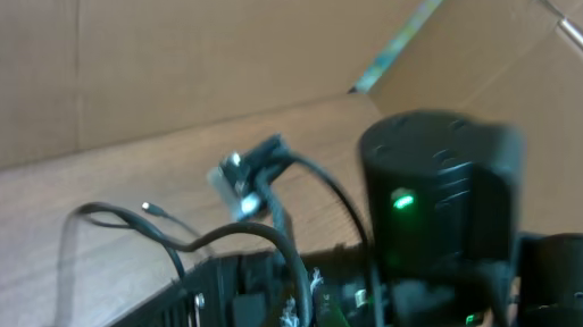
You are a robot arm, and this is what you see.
What's the distance from my viewpoint to the spot at 496,157? Reply in plain English.
Answer:
5.7 inches or so.
How far is the spot at 532,3 from where the picture was taken? Reply in plain English.
Answer:
Looks like 28.1 inches.
is the spot at 17,203 further away than 40 inches from cam
Answer:
No
